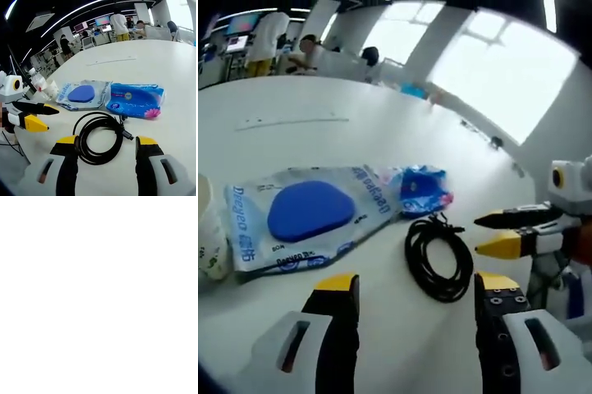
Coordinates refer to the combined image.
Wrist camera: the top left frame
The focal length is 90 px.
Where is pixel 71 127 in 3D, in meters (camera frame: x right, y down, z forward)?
(-0.074, 0.082, 0.222)

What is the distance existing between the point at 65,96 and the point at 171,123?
0.353 metres

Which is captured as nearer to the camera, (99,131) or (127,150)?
(127,150)

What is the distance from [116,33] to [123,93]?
8.690 feet

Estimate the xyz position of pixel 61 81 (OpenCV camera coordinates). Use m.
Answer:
(-0.222, -0.097, 0.484)

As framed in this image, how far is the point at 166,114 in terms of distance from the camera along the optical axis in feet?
0.488

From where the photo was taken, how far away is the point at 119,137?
0.150 meters

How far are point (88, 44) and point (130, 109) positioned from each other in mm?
3098

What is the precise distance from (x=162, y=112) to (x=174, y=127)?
0.048m

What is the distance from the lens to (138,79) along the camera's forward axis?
0.264m

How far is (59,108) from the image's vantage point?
0.304m

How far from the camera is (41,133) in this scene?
9.70 inches

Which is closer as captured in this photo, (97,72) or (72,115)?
(72,115)

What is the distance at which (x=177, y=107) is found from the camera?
14.3cm

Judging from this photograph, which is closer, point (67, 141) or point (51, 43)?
point (67, 141)

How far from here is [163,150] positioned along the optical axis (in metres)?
0.104

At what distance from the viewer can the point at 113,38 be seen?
3129 millimetres
